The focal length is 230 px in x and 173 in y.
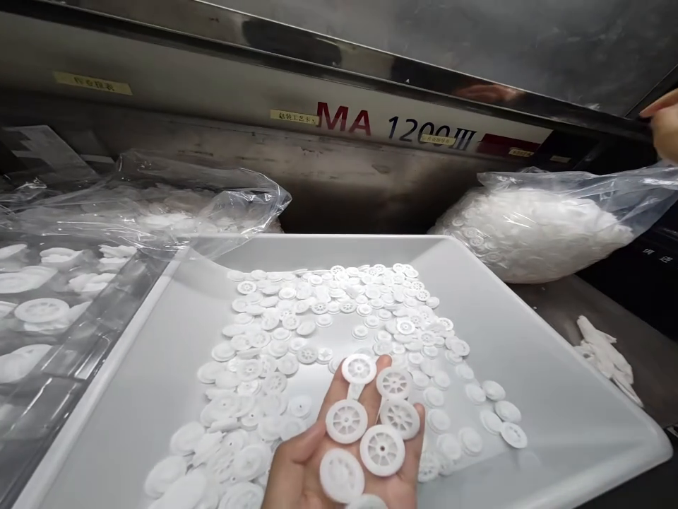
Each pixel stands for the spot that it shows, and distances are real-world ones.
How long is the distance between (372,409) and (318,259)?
0.303m

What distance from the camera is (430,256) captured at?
1.450 feet

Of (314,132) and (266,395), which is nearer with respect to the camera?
(266,395)

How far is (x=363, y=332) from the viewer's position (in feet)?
1.119

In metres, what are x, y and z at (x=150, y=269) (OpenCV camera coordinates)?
(-0.230, 0.024, 0.307)

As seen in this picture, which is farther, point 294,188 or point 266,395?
point 294,188

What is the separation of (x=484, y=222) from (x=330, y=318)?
354 mm

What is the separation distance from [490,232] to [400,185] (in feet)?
0.803

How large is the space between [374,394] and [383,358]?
1.27 inches

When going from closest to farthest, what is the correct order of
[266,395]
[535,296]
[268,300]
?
[266,395]
[268,300]
[535,296]

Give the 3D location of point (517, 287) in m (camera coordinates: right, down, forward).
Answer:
(0.403, 0.099, 0.470)

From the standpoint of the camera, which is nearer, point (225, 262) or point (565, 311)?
point (225, 262)

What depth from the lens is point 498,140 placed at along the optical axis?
458 mm

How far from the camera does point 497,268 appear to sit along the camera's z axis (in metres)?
0.417

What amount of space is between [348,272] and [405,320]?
0.152 metres

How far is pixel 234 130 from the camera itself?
0.387m

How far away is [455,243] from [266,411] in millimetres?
416

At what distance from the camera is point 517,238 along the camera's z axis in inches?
13.83

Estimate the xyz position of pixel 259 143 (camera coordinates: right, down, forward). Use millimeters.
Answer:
(-134, -250, 403)

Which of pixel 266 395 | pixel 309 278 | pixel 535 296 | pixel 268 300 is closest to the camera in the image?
pixel 266 395

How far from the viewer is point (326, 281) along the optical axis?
42.1 cm

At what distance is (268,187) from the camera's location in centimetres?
31.5

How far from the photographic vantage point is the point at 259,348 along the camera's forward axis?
0.304 m
